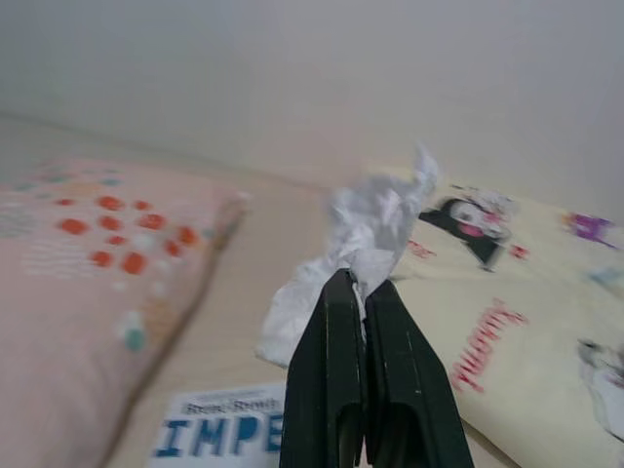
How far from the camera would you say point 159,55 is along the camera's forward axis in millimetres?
838

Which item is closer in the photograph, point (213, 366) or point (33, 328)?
point (33, 328)

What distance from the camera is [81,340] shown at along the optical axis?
350 millimetres

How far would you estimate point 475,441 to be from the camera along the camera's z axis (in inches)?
17.44

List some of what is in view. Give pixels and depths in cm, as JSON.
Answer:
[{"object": "crumpled white tissue", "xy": [362, 228], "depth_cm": 12.6}]

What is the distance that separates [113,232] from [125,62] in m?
0.566

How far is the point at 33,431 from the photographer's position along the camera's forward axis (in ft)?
0.965

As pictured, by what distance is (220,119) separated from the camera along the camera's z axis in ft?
2.874

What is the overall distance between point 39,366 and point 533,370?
18.57 inches

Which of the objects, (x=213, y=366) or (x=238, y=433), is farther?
(x=213, y=366)

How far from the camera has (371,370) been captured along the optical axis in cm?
7.5

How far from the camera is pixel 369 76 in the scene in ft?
2.645

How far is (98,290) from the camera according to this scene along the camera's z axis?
0.391 m

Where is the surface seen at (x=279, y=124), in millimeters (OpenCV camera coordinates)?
(-72, -228, 862)

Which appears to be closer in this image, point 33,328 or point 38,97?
point 33,328

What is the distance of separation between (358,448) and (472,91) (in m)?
0.845

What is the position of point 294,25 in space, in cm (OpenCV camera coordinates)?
(-3.5, -40.6, 79.0)

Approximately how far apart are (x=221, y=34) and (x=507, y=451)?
2.754 ft
